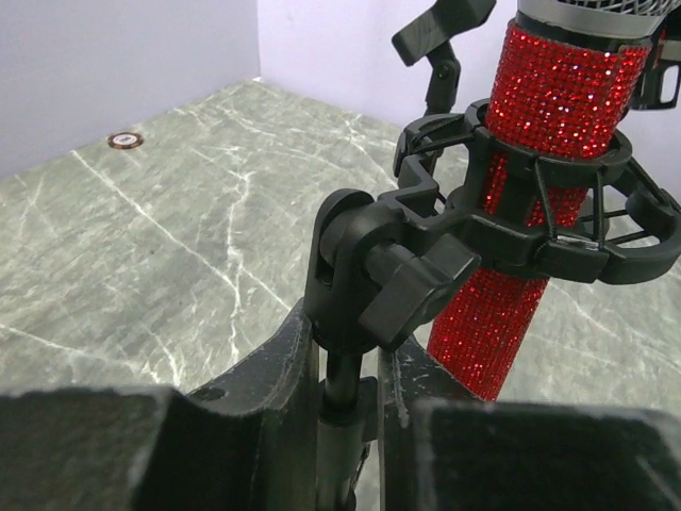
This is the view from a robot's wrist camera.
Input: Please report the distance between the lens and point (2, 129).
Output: about 49.8 centimetres
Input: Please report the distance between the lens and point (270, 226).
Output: about 48.3 centimetres
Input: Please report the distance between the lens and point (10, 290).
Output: about 39.3 centimetres
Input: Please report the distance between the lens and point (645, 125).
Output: about 56.2 centimetres
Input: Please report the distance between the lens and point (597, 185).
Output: about 13.0 centimetres
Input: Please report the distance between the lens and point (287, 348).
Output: about 10.2 centimetres
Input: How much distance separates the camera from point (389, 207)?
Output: about 10.5 centimetres
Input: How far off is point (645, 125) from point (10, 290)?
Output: about 71.2 centimetres
